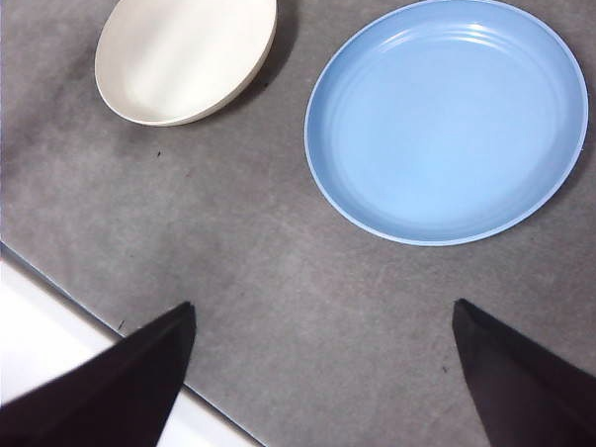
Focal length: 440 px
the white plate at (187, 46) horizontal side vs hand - left
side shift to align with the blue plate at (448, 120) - right: 0.096 m
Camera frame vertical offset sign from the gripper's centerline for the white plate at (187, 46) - up
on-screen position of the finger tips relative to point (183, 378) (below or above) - above
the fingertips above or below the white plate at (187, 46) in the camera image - below
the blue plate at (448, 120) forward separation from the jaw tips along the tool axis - 0.242 m
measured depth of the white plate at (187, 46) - 0.452 m
